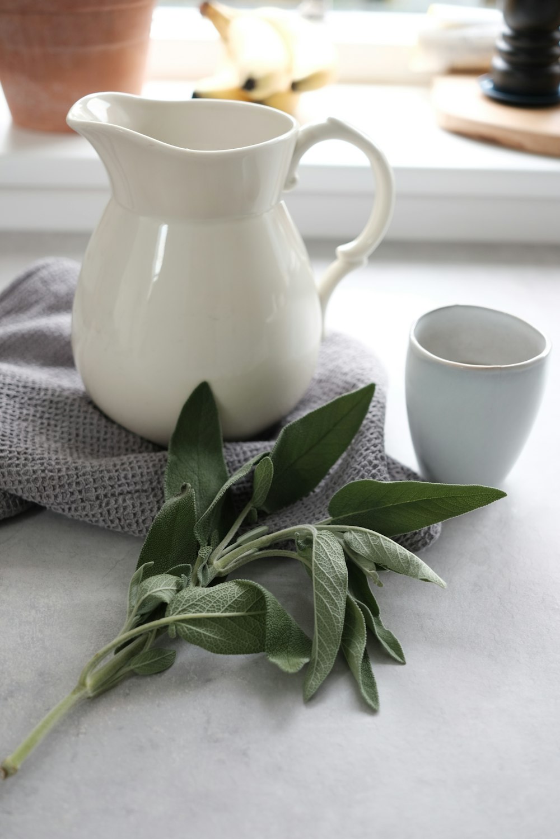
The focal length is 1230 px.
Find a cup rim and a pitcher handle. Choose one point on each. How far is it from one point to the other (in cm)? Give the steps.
Cup rim: pixel (479, 367), depth: about 67.2 cm
Pitcher handle: pixel (378, 207), depth: about 74.6 cm
Offset in the image plane: about 11.1 cm
Depth offset = 74.6 - 67.2 = 7.4 cm
Straight-line distance = sqrt(offset in the image plane^2 + depth offset^2) = sqrt(11.1^2 + 7.4^2) = 13.3 cm
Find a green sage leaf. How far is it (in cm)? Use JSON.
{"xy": [405, 503], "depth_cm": 63.1}
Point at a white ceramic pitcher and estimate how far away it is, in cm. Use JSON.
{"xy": [203, 262], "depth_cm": 67.4}
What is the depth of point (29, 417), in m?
0.73
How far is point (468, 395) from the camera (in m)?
0.68
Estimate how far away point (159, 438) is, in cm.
72.7
